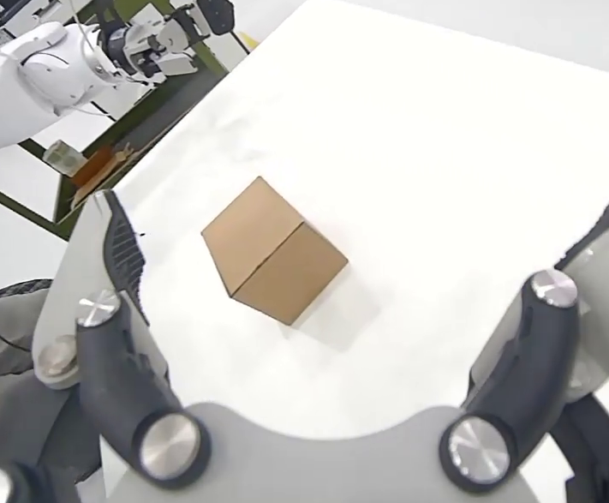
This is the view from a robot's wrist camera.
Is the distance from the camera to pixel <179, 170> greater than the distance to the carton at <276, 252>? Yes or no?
yes
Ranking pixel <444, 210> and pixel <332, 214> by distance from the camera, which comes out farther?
Looks like pixel <332, 214>.
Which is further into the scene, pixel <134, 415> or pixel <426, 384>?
Pixel <426, 384> lies farther out.
